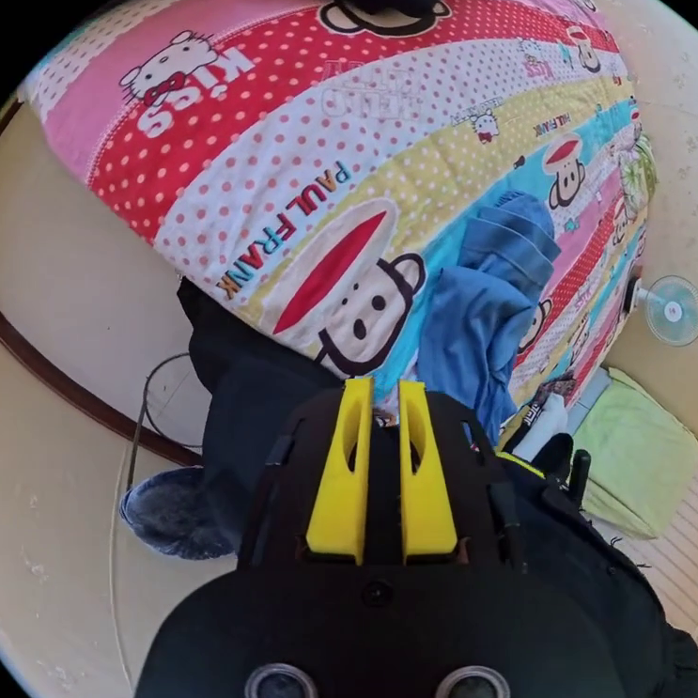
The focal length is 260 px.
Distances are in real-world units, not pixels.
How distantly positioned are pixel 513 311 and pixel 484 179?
0.193 meters

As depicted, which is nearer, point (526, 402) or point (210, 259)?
point (210, 259)

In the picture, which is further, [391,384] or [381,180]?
[391,384]

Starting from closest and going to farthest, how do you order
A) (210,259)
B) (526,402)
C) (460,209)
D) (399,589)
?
(399,589) → (210,259) → (460,209) → (526,402)

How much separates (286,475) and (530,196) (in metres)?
0.433

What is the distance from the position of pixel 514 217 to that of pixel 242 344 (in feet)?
1.194

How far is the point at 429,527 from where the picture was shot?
57 millimetres

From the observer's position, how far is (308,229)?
232 millimetres

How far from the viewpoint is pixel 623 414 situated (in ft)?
4.057

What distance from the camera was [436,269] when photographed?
1.070ft

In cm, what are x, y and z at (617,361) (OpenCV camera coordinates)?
(207.6, 0.7, 138.4)

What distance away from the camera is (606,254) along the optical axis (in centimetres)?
56.6

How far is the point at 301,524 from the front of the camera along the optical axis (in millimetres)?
61

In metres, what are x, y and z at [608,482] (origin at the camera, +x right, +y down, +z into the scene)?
(1.807, 0.882, 1.107)

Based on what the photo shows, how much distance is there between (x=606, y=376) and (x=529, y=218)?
2.182 m

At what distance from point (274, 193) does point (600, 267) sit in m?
0.918

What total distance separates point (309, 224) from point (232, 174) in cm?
8.2

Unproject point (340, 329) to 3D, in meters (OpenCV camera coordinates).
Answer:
(-0.009, -0.021, 0.283)

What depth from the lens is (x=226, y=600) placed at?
0.126 ft

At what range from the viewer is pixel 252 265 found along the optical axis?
0.226 metres

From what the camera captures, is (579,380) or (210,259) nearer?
(210,259)

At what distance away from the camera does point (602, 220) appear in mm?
489

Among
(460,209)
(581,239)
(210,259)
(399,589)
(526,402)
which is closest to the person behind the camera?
(399,589)
